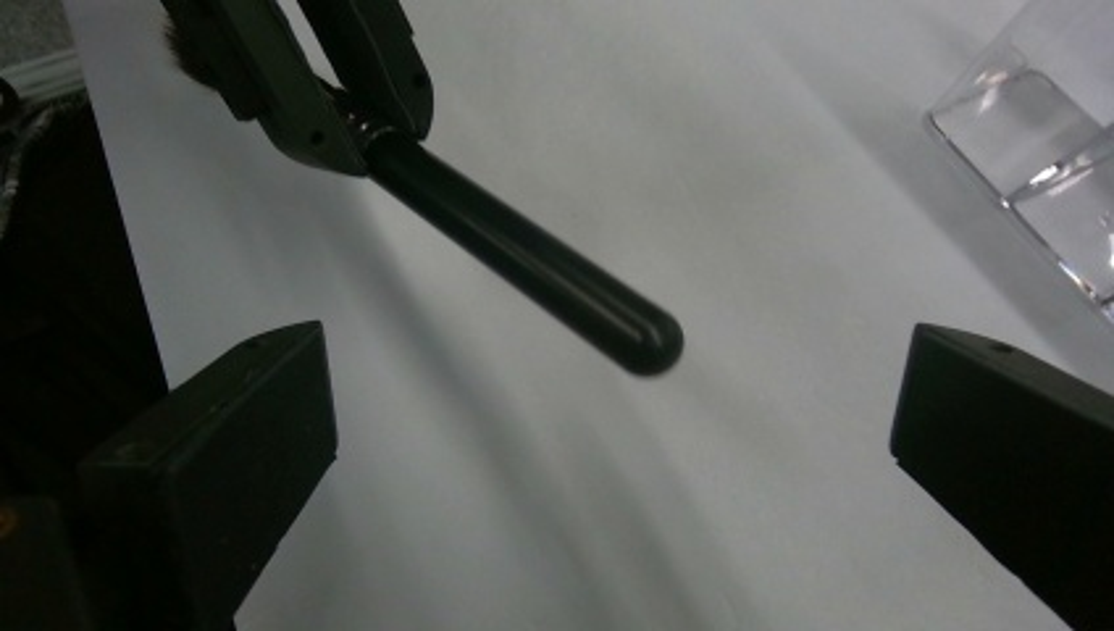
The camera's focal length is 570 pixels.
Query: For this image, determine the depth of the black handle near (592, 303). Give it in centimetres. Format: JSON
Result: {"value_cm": 9.4}
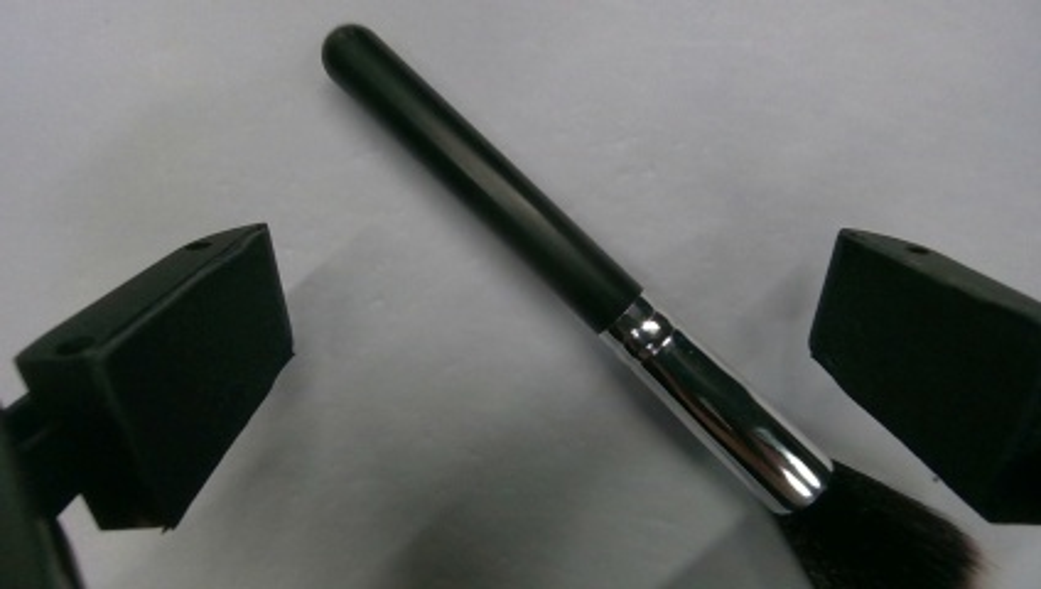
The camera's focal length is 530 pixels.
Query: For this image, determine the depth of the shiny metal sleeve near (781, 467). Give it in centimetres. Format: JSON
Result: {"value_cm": 9.2}
